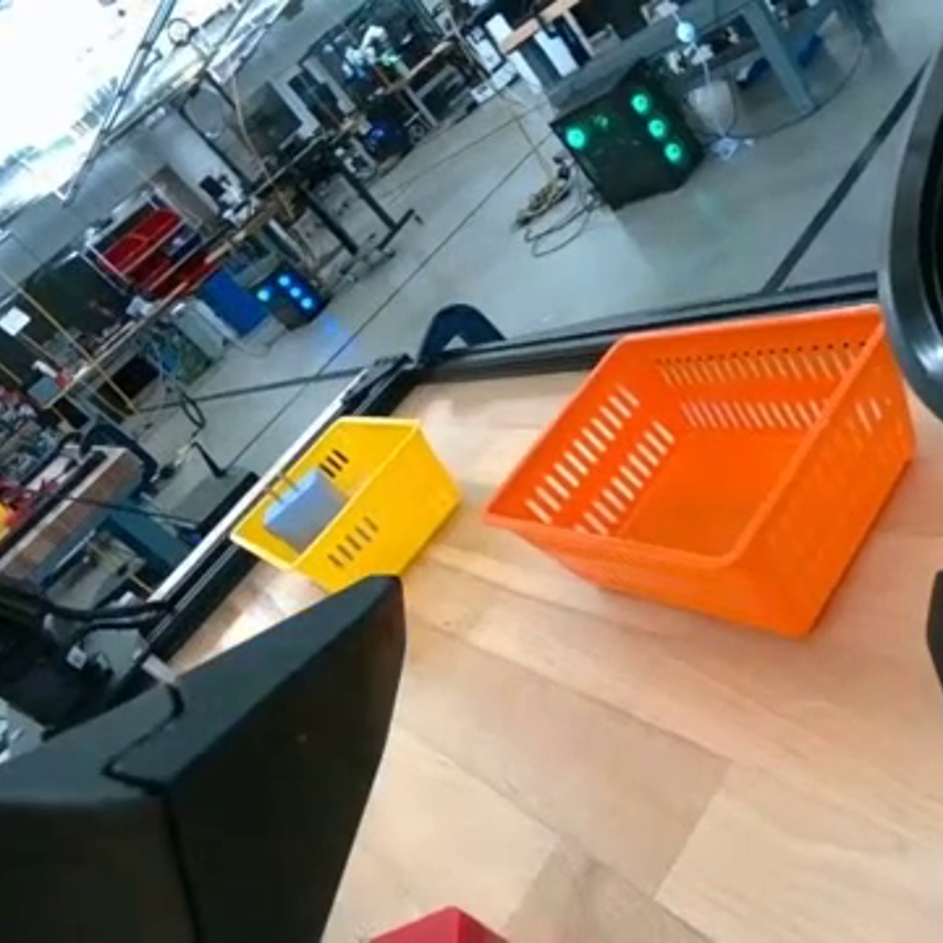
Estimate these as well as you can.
Is the orange tray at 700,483 sitting left or right of the fingertips?
=> Right.
Test item: indicate whether the container at 357,554 is located left or right of the gripper.
=> Left.
Distance the end effector must still advance to draw even with the orange tray? Roughly is fine.
=> 0.25 metres.
How far ahead along the tool axis is the container at 357,554 from the TCP? Roughly is fine.
=> 0.33 metres.
